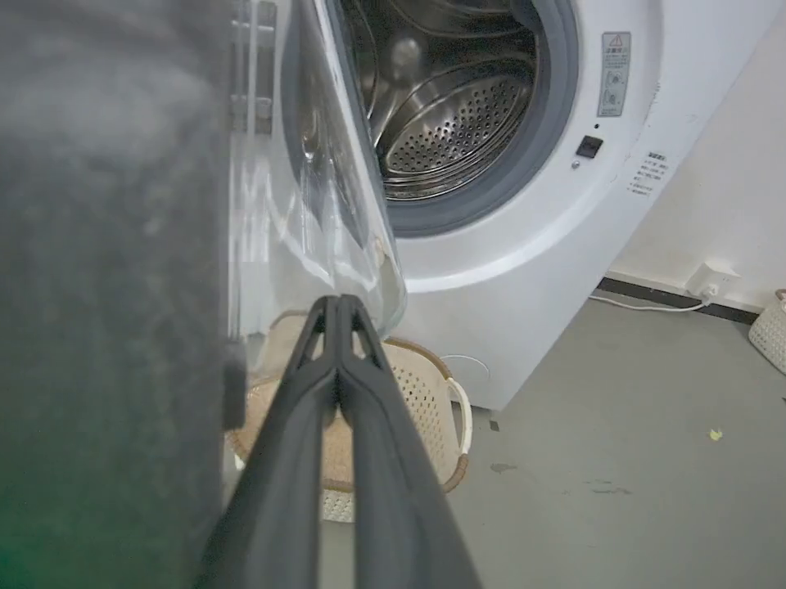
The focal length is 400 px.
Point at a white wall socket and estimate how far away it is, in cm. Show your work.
Pixel: (713, 275)
Edges: (699, 297), (725, 264)
Apparent size = √((725 − 699)² + (297 − 264)²) = 42 px
Actual size ≈ 11.6 cm
Depth = focal length × actual size ÷ apparent size = 400 × 11.6 ÷ 42 = 110.5 cm
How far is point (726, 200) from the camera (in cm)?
95.6
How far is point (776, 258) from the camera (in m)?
1.024
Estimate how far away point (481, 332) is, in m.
0.596
